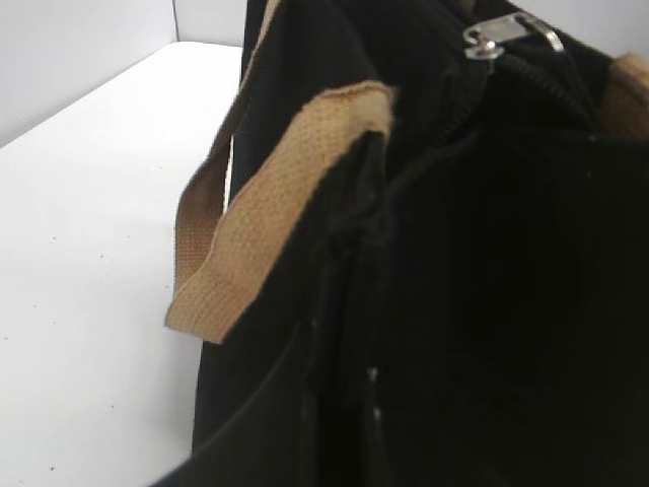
Q: I need the actual distance from the spot at pixel 110,93 to the spot at pixel 225,23, not the on-screen one. In cm, please.
A: 24.4
Q: Depth of the spot at pixel 155,234 from the viewer (cm)?
A: 38.3
Q: From where this photo was taken, how far away is the spot at pixel 54,146 (cm)?
A: 49.5
Q: Check: the spot at pixel 1,90 nearer than 70 cm to camera?
A: Yes
Q: Give me the direct distance from the spot at pixel 54,146 to the spot at pixel 173,400. In cm, please.
A: 34.3
Q: Find the distance between the spot at pixel 1,90 and the spot at pixel 60,117. In cm, please.
A: 6.1
